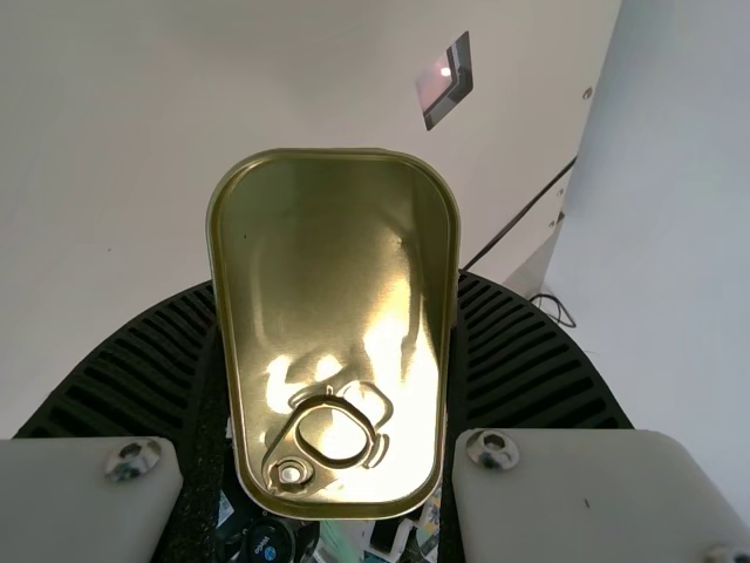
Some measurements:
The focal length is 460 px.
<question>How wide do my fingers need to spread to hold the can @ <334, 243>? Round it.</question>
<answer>To grasp the can @ <334, 243>, the gripper must open about 5 centimetres.</answer>
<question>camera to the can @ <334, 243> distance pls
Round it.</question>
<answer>As far as I can tell, the can @ <334, 243> is 10 centimetres from the camera.</answer>
